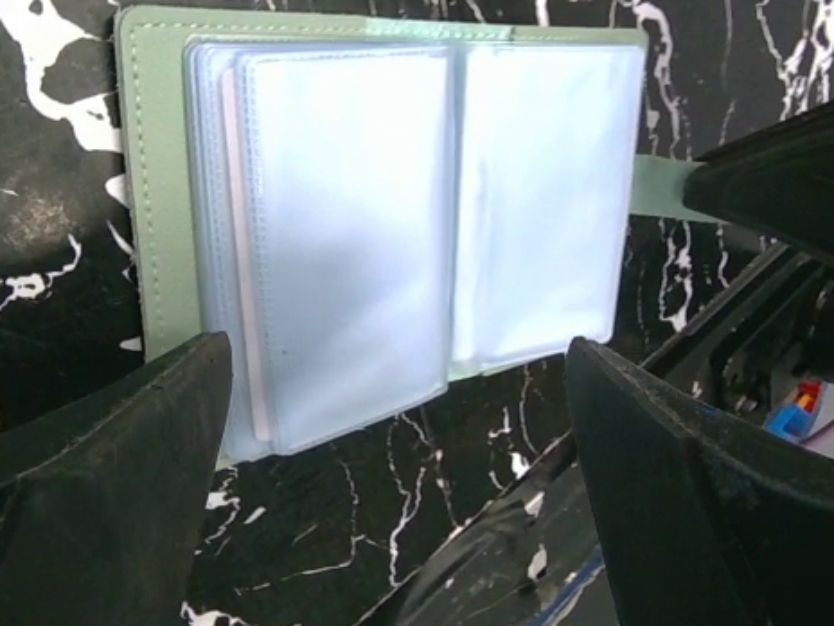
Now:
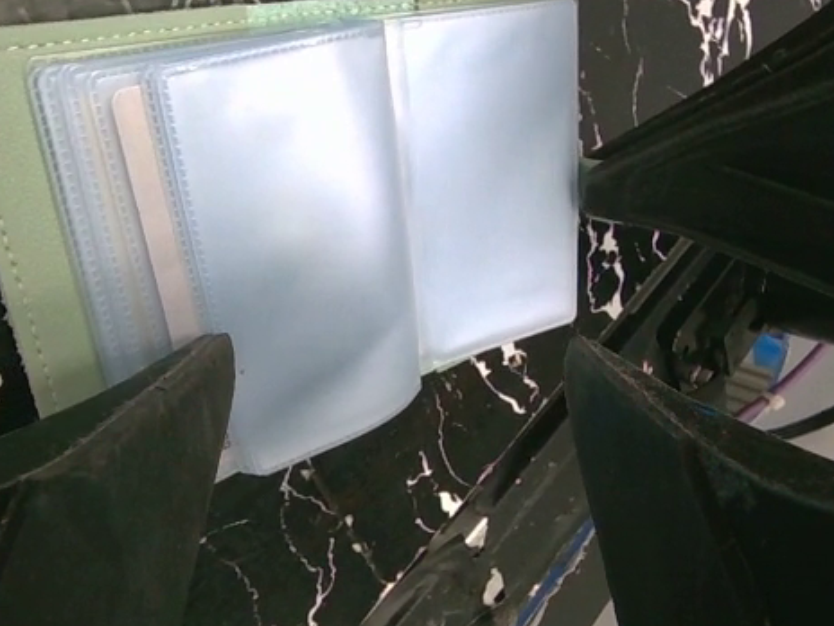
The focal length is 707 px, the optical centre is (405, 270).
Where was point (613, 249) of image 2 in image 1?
[686, 265]
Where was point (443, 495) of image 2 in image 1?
[515, 456]
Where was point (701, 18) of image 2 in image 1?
[788, 74]
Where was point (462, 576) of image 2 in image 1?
[516, 541]
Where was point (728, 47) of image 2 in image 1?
[807, 104]
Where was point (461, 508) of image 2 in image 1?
[526, 474]
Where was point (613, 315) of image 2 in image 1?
[677, 328]
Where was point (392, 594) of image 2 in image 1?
[457, 540]
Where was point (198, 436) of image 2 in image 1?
on the gripper
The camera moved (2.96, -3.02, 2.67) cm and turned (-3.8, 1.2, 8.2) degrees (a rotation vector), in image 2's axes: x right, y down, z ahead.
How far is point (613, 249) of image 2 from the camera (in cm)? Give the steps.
Match in image 1: (686, 265)
Lens distortion: small
With the camera's turn undone = (686, 265) rotated by (3.8, -1.2, -8.2) degrees = (663, 180)
Parallax in y = 180 − 249 = -69 px
Pixels from centre = 180 − 270 = -90 px
Depth = (focal length × move down − pixels from centre × move ahead) / parallax = (707 × (-3.02) − (-90) × 2.67) / (-69) = (-2135.14 − (-240.3)) / (-69) = -1894.84 / (-69) = 27.5 cm
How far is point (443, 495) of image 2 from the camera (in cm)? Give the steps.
Match in image 1: (515, 456)
Lens distortion: small
With the camera's turn undone = (515, 456) rotated by (3.8, -1.2, -8.2) degrees = (520, 390)
Parallax in y = 390 − 495 = -105 px
Pixels from centre = 390 − 270 = 120 px
Depth = (focal length × move down − pixels from centre × move ahead) / parallax = (707 × (-3.02) − 120 × 2.67) / (-105) = (-2135.14 − 320.4) / (-105) = -2455.54 / (-105) = 23.4 cm
